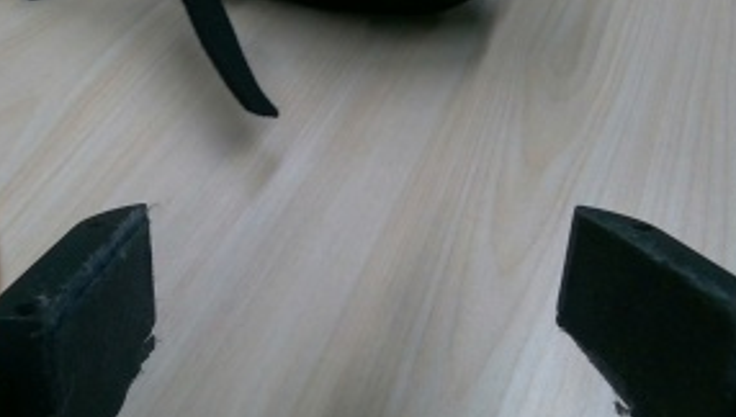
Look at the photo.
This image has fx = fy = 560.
Q1. What depth would a depth sensor at the camera report for the point at 358,111 in m?
A1. 0.203 m.

Q2. Which is nearer to us in this shot, the point at 222,346 or the point at 482,150?
A2. The point at 222,346.

Q3. Is the separation between the point at 256,395 and the camera under 0.07 m? Write 1 for yes and 0 for no.
A3. 0

